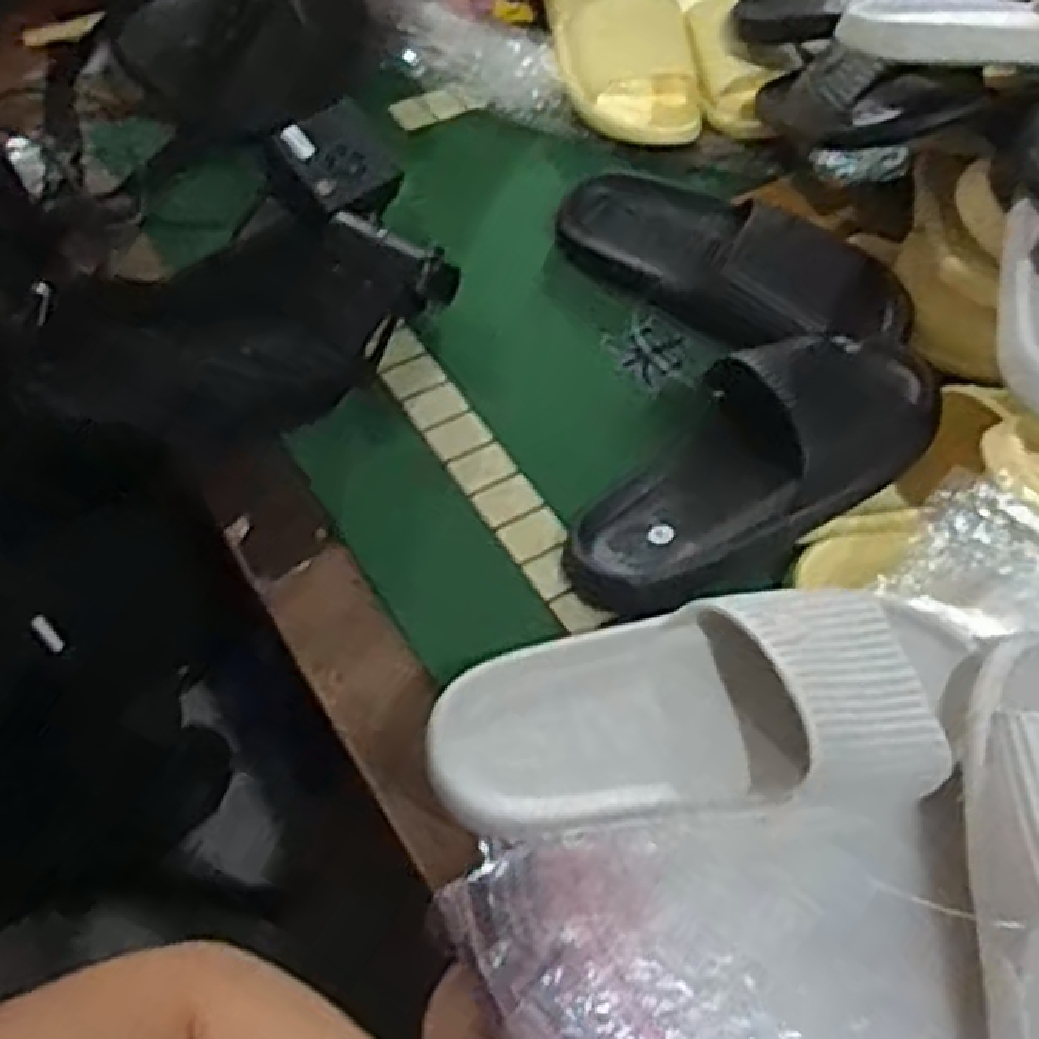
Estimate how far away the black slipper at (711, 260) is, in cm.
77.1
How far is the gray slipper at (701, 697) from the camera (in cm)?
51.6
